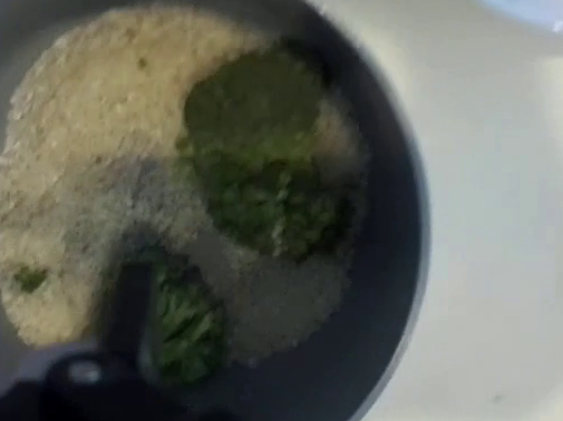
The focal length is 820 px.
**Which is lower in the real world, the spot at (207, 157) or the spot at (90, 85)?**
The spot at (90, 85).

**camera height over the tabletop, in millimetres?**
387 mm.

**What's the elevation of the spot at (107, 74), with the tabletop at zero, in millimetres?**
15 mm.

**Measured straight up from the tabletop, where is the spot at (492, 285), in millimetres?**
0 mm.

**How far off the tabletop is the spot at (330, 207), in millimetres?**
48 mm.

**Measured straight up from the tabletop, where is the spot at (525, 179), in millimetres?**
0 mm.

